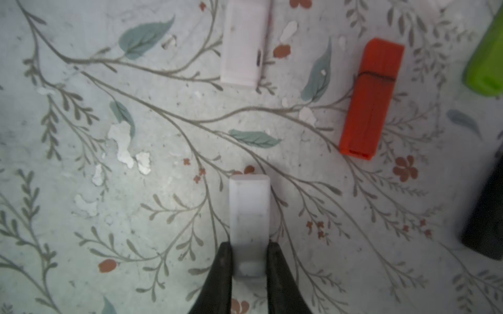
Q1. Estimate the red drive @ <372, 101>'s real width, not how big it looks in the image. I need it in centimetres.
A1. 2 centimetres

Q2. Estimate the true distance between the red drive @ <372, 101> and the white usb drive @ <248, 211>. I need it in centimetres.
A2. 8 centimetres

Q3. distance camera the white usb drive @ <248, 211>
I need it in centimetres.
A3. 9 centimetres

